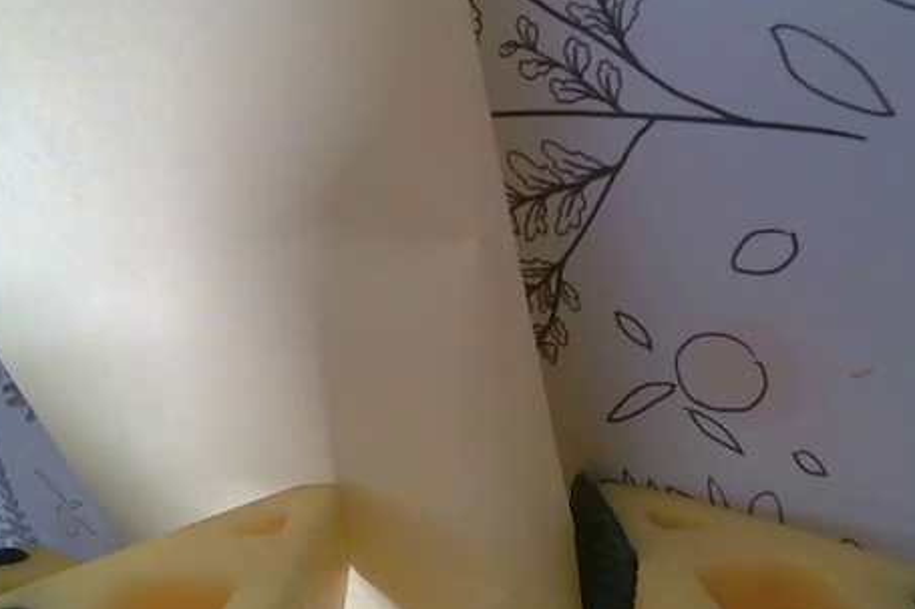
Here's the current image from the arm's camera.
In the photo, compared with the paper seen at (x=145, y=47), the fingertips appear lower.
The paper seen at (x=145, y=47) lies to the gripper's left.
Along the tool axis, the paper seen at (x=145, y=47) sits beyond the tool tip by 3 cm.
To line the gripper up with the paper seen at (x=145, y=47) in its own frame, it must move 5 cm up.
